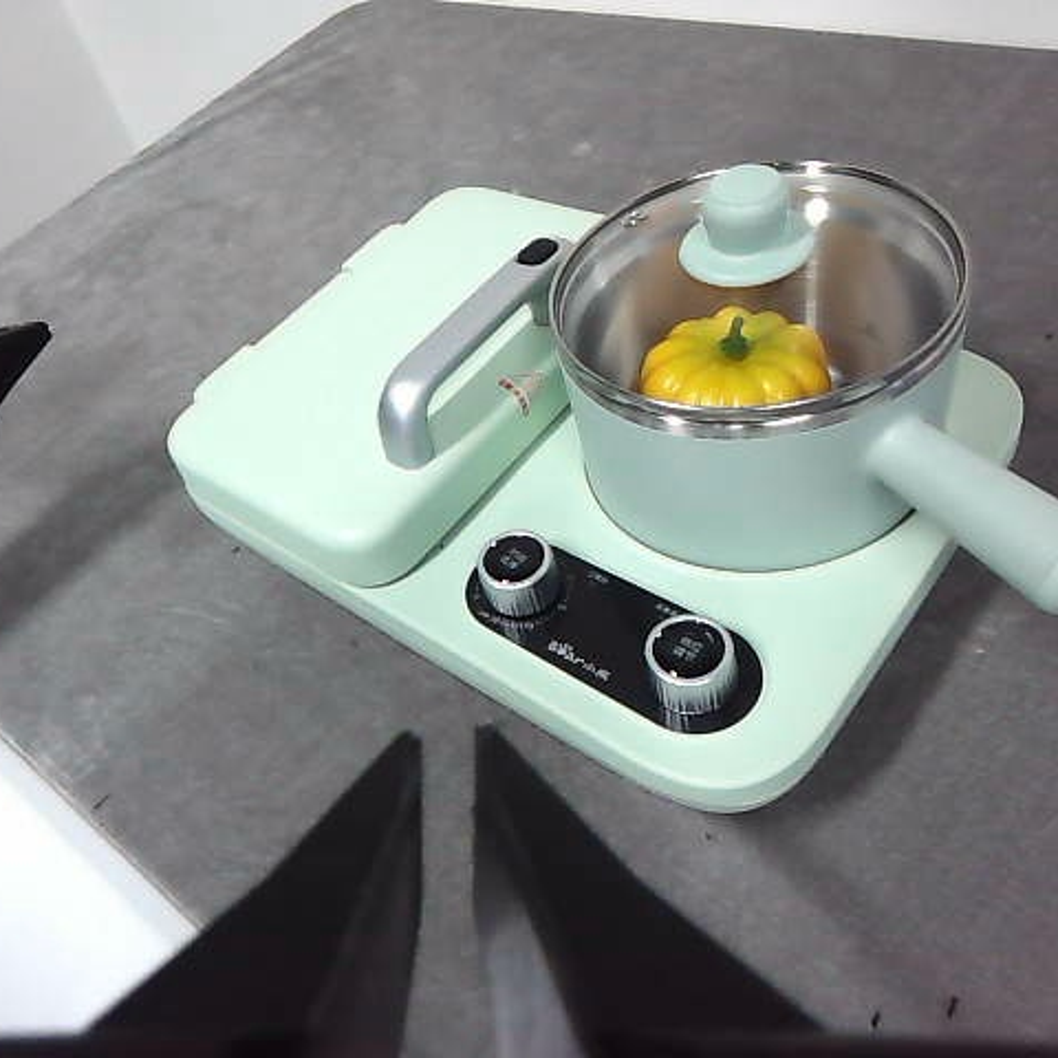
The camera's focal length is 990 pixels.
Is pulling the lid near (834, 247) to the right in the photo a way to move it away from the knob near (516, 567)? yes
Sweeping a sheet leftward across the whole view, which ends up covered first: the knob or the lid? the lid
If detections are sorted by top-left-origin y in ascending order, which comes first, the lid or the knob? the lid
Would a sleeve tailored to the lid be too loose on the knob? yes
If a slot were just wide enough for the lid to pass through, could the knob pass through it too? yes
